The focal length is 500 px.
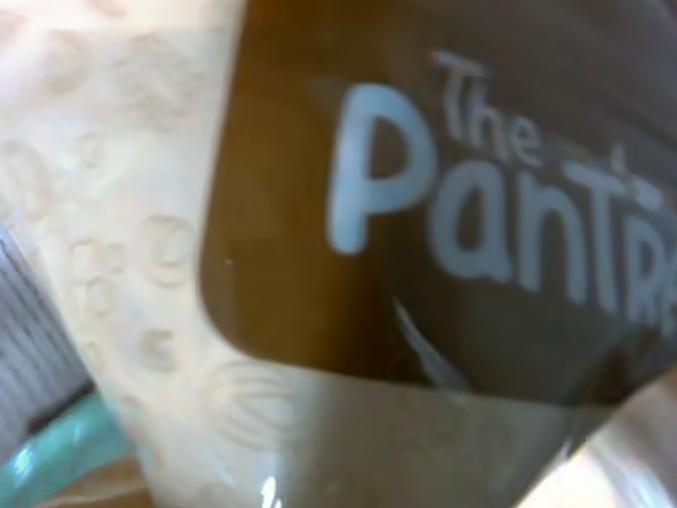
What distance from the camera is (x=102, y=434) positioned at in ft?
0.55

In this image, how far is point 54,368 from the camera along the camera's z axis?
17.9 cm

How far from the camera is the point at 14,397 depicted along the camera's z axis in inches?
7.08

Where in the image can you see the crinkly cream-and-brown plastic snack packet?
(308, 254)

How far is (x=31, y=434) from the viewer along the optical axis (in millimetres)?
185

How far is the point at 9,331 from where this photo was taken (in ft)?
0.56

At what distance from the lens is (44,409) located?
0.601 ft
